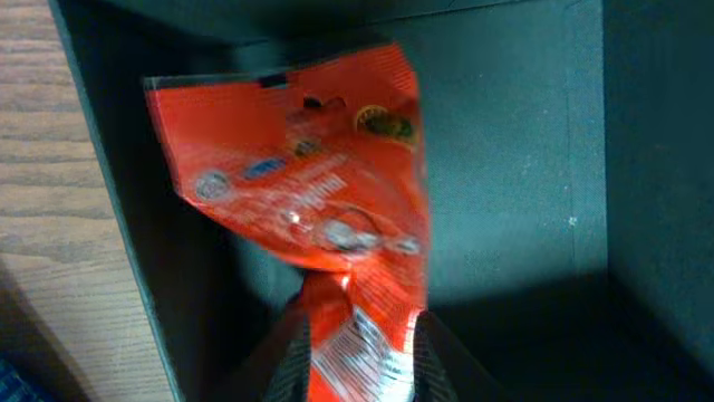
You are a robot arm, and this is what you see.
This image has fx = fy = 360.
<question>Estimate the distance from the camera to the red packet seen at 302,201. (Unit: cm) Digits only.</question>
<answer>10.4</answer>
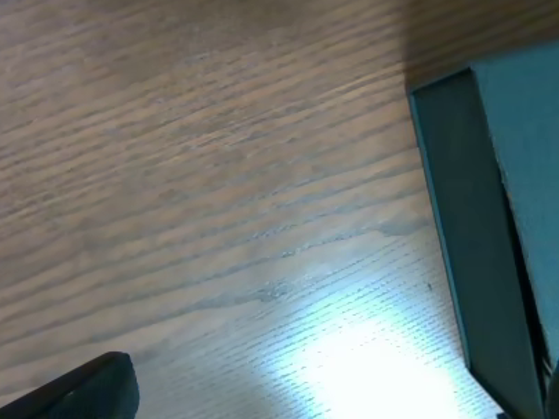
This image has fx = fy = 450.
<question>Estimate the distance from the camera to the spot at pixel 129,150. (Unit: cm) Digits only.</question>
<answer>24.6</answer>
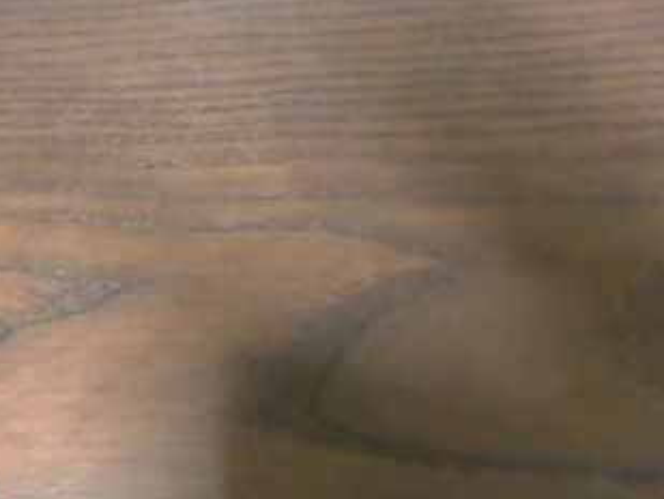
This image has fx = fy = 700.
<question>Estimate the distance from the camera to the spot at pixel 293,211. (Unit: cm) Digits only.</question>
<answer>18.9</answer>
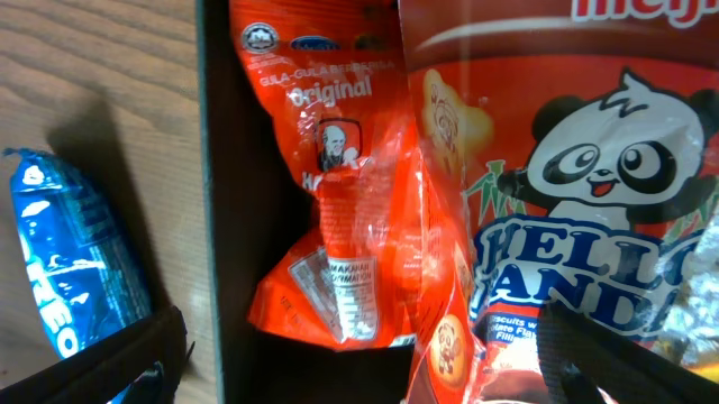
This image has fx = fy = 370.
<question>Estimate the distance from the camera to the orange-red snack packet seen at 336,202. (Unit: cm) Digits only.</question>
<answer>11.8</answer>
